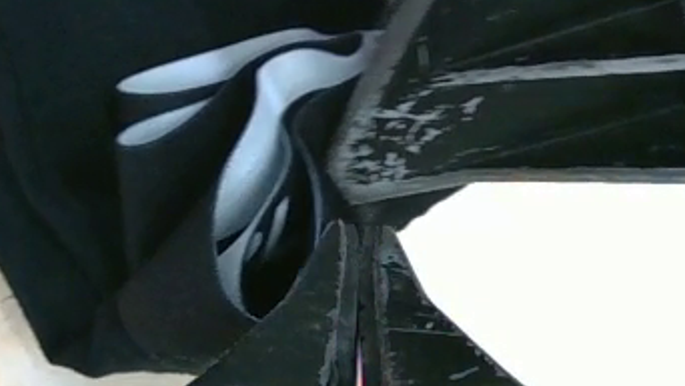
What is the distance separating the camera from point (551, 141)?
15.5 centimetres

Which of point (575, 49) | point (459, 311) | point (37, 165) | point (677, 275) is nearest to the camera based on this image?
point (575, 49)

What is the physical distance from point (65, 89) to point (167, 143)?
0.090 ft

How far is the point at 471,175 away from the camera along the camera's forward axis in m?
0.164

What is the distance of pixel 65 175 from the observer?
0.163 metres

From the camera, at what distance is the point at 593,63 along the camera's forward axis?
136 millimetres

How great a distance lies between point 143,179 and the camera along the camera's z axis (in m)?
0.149

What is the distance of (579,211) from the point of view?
21.7cm

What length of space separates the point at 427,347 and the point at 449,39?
0.221ft

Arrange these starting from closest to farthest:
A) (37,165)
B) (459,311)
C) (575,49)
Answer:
(575,49) < (37,165) < (459,311)

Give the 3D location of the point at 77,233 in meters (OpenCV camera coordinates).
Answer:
(-0.049, 0.007, 0.163)

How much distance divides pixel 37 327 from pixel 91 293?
12mm

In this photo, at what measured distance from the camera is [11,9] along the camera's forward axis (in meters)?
0.157

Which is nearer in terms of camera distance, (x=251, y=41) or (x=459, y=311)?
(x=251, y=41)

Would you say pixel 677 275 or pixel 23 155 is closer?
pixel 23 155

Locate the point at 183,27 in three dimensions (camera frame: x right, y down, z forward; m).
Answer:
(-0.032, -0.033, 0.173)

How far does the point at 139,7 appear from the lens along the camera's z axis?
0.168 meters

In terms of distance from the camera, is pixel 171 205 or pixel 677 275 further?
pixel 677 275

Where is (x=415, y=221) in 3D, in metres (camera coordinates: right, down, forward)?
(0.017, 0.006, 0.201)

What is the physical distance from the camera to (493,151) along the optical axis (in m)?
0.161

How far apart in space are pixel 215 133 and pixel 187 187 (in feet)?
0.035

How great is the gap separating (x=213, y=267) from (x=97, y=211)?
3.7 cm
